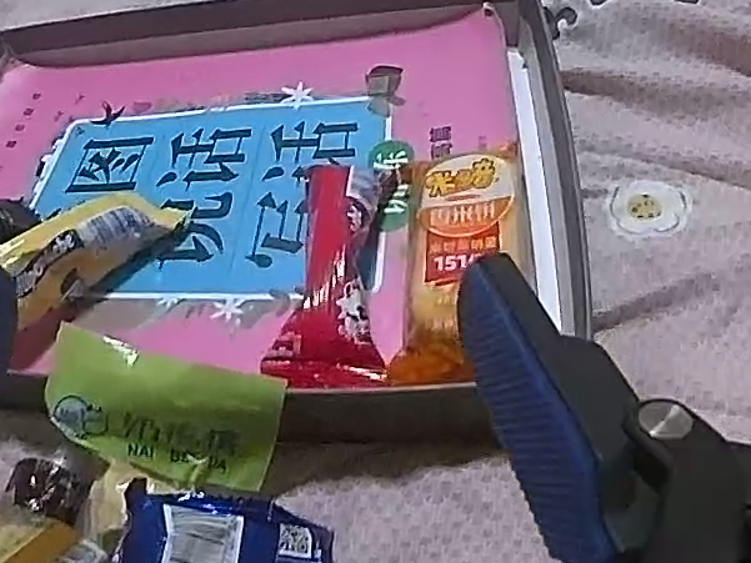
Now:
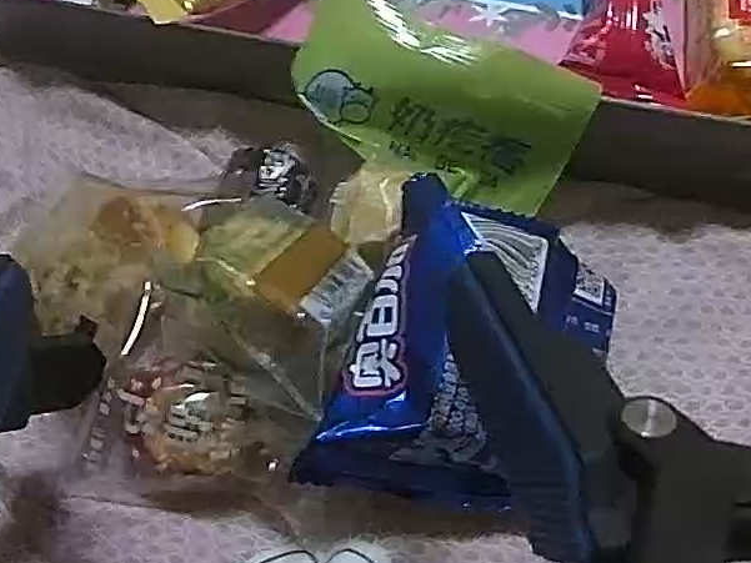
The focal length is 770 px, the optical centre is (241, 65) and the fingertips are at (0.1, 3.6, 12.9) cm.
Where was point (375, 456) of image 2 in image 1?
out of view
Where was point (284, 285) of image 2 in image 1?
out of view
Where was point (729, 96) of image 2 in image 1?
[425, 359]
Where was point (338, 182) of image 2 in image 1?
[94, 481]
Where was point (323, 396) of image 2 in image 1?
out of view
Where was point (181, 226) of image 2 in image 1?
out of view
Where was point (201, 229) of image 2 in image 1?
out of view
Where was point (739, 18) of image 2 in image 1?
[435, 279]
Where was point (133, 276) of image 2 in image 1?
out of view
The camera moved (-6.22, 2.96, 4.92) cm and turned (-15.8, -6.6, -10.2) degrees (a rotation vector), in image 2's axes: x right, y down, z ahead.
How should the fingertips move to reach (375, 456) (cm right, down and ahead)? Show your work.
Same point in image 1: out of view, so can't triangulate
Depth by eye ~ 13.4 cm
Right of the camera ~ 2.6 cm
Down from the camera ~ 7.6 cm
From the fingertips = (right, down, depth) - fingertips = (2.6, 7.6, 13.4) - (0.1, 3.6, 12.9) = (2.5, 4.0, 0.5) cm
Would the fingertips close on that exact spot? no
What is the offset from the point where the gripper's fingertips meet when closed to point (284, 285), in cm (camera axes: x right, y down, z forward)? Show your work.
Same point in image 1: out of view, so can't triangulate
Depth by eye ~ 14.1 cm
Right of the camera ~ 0.8 cm
Down from the camera ~ 4.2 cm
From the fingertips = (right, down, depth) - fingertips = (0.8, 4.2, 14.1) - (0.1, 3.6, 12.9) = (0.7, 0.6, 1.2) cm
Would the fingertips close on that exact spot? maybe
